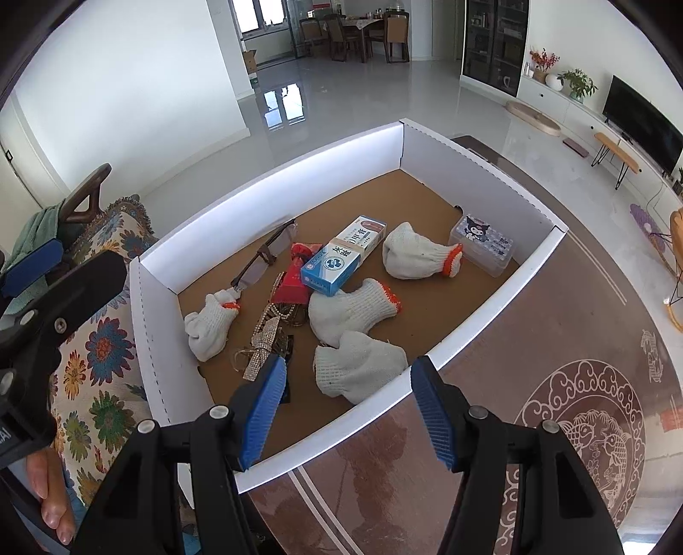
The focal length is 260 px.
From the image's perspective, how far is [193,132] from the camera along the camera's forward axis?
132.6cm

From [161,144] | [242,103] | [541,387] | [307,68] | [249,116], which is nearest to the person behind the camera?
[541,387]

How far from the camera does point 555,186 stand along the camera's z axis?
3.923 ft

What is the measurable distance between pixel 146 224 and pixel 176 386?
91.2cm

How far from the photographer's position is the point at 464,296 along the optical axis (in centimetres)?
29.7

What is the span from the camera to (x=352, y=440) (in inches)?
9.28

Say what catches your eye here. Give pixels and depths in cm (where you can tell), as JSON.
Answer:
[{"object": "white box", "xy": [275, 174], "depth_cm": 31.1}, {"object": "small clear case", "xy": [482, 246]}, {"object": "beaded bow", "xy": [262, 346], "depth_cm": 24.1}]

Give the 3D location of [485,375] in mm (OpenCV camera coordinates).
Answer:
(156, 92, 252)

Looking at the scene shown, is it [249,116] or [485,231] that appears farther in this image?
[249,116]

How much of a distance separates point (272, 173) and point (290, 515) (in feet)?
1.34

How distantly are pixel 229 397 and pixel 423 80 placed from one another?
3375 mm

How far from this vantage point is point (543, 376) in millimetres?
239

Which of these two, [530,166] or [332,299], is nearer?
[332,299]

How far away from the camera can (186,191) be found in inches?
53.11

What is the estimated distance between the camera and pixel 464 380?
0.831ft

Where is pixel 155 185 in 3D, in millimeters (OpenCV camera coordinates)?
(-1363, -772, 1408)

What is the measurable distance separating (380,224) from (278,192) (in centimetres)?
14.7

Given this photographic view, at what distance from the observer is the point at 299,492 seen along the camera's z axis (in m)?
0.21
